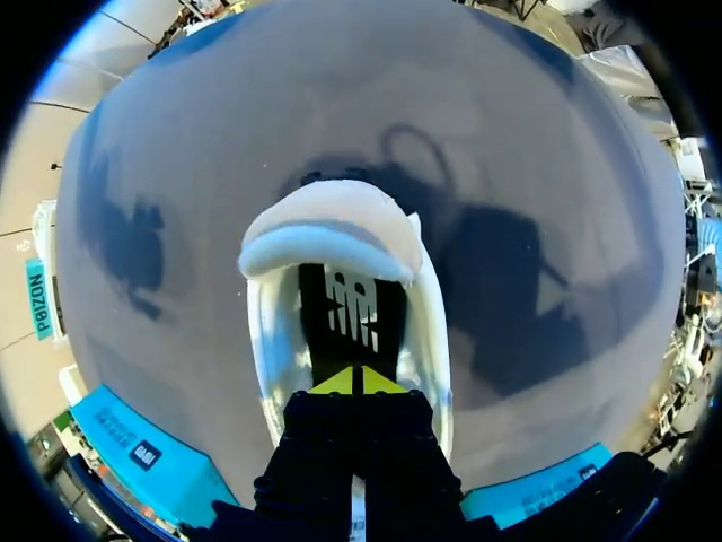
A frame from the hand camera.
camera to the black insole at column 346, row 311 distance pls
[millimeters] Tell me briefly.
The black insole at column 346, row 311 has a depth from the camera of 128 millimeters.
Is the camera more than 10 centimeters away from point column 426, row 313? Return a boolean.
false
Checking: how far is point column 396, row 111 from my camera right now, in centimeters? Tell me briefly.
Point column 396, row 111 sits 14.9 centimeters from the camera.
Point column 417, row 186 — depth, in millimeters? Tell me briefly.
Relative to the camera, point column 417, row 186 sits at a depth of 159 millimeters.
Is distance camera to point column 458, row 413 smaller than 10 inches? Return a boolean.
true
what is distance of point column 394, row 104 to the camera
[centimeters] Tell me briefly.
The range from the camera to point column 394, row 104 is 14.8 centimeters.
